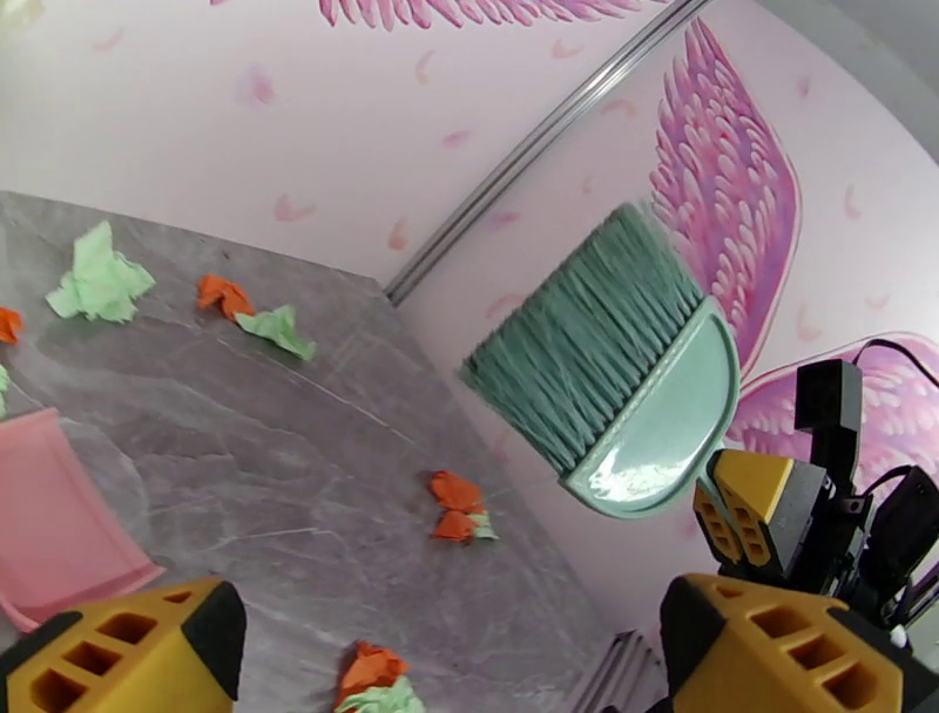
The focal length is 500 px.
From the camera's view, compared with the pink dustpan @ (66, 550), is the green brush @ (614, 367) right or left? right
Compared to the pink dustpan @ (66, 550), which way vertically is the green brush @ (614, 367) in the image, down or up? up
